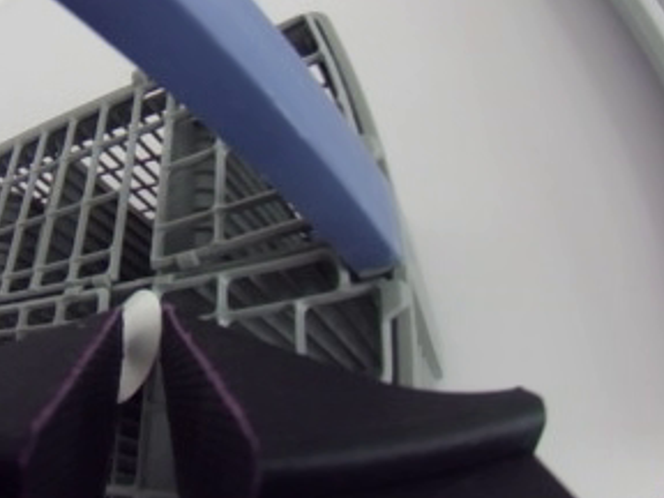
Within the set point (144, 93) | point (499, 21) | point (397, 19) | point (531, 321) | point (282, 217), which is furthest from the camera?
point (397, 19)

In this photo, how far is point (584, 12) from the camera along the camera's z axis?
254mm

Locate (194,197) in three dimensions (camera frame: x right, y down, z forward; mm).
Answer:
(-34, -13, 127)

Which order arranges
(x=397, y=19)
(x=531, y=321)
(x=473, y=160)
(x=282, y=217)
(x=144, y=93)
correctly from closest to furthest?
(x=282, y=217), (x=144, y=93), (x=531, y=321), (x=473, y=160), (x=397, y=19)

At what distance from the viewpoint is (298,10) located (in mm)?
330

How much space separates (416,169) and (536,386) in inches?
4.55

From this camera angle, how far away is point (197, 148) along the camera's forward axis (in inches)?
5.23

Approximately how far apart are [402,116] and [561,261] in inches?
4.38

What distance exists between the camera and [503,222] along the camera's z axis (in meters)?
0.226

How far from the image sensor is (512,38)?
0.264 meters

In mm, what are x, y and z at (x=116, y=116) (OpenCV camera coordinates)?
(-66, -42, 150)

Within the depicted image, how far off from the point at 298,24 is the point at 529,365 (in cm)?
15.2

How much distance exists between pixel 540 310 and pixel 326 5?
0.234 m

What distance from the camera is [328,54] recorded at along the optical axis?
0.135 meters

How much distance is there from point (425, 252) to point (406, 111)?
0.079 metres

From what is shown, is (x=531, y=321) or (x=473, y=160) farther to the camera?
(x=473, y=160)

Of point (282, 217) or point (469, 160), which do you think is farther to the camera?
point (469, 160)

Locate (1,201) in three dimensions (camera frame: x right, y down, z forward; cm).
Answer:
(-10.7, -1.4, 14.6)

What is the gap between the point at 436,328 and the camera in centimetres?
21.6

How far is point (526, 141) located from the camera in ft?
0.779

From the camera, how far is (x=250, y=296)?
0.114m

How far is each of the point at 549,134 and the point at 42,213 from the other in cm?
22.1

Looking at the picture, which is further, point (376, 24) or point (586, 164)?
point (376, 24)
